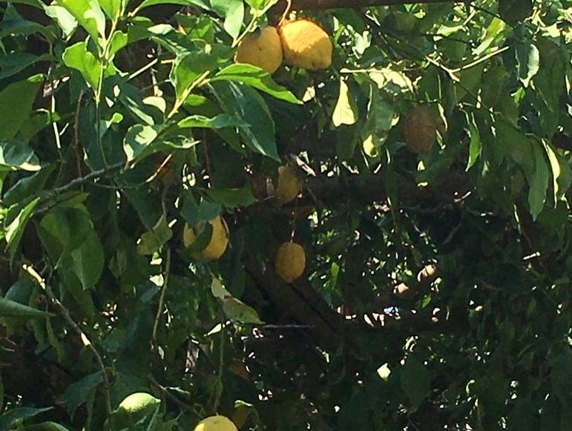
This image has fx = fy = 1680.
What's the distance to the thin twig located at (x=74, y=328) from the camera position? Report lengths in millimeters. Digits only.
2140
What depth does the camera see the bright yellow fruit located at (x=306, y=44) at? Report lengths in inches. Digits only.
92.1
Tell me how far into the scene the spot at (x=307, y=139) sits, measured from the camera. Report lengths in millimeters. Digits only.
2983
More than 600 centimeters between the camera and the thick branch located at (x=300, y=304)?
No.
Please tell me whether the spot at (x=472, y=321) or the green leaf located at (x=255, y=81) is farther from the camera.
spot at (x=472, y=321)
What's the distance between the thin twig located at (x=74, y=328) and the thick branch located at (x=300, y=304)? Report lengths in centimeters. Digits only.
133.3
